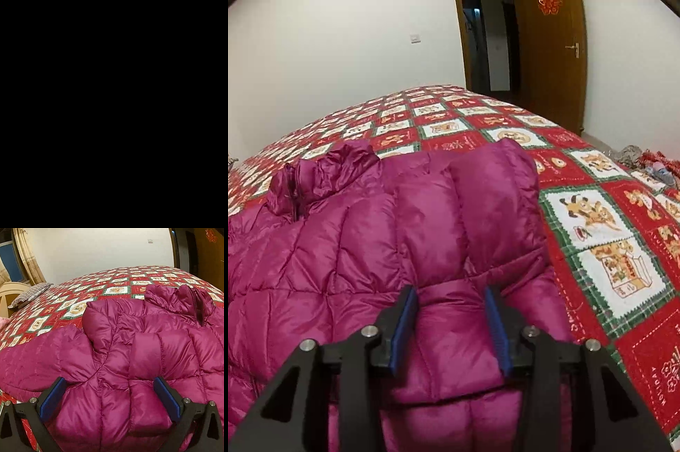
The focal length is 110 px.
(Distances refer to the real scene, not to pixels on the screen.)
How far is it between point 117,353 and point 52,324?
0.241 m

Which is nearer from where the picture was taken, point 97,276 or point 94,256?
point 97,276

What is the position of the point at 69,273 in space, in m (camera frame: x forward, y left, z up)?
(1.630, 0.803, 1.290)

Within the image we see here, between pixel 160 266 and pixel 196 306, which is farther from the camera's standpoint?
pixel 160 266

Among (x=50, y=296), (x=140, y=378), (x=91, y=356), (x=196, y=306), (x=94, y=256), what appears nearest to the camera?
(x=140, y=378)

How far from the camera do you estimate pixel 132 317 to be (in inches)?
6.77

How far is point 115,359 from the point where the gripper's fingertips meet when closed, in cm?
2.4

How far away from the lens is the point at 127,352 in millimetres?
124

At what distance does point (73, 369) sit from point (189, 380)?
5.00 inches

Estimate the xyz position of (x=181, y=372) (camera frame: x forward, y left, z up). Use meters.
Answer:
(0.091, -0.075, -0.033)

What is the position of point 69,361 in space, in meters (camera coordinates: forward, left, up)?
(0.119, 0.051, -0.025)

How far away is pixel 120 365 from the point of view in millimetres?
112

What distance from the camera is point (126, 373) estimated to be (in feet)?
0.347

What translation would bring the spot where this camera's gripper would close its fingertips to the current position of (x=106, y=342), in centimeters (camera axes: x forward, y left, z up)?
(0.8, 0.3, 3.9)

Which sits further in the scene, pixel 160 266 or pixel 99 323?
pixel 160 266

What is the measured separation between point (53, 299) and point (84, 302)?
0.348 meters

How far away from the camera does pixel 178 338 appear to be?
0.355 ft

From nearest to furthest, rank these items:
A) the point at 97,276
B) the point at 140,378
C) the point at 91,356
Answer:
the point at 140,378 → the point at 91,356 → the point at 97,276

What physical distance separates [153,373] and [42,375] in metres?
0.136

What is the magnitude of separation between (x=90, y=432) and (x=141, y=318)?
170mm

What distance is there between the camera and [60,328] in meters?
0.178

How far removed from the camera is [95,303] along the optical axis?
17.1cm

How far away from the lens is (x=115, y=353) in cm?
12.4

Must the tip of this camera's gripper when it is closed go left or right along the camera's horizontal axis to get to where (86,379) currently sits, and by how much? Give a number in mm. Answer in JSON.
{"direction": "left", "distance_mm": 22}

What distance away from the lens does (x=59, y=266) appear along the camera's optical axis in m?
1.485

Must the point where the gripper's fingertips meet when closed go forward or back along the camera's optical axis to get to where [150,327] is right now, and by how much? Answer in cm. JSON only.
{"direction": "forward", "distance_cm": 2.4}

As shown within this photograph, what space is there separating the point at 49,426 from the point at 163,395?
11.5cm
